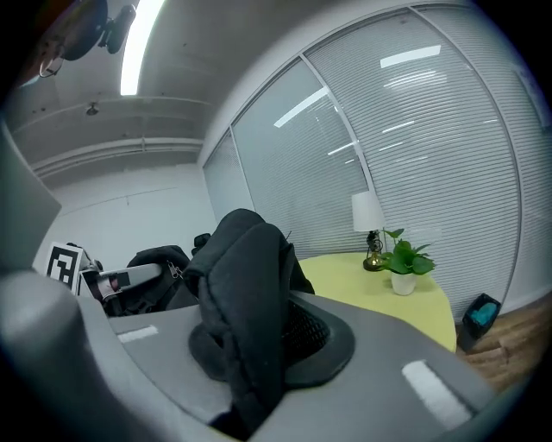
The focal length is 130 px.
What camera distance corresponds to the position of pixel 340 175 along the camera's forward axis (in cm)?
80.0

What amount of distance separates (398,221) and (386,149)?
435 mm

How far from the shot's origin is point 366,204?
50.8 centimetres

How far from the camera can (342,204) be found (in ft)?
2.733

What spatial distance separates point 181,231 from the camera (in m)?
1.895

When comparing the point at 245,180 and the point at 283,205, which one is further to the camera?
the point at 245,180

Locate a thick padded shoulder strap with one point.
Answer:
(246,303)

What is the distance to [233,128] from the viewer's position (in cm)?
138.6

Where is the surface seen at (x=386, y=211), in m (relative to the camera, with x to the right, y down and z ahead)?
(0.676, -0.063, 0.659)

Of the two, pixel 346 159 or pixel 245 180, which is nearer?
pixel 346 159

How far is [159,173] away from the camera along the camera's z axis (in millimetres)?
1787

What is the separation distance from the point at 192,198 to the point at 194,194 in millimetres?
92

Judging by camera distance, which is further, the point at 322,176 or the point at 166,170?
the point at 166,170

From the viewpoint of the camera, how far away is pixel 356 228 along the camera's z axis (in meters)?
0.572

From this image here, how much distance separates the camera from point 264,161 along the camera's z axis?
1195mm

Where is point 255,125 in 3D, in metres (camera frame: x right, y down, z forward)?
(-0.215, -0.985, 1.156)

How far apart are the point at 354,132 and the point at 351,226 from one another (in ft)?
2.046

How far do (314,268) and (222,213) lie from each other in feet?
5.427
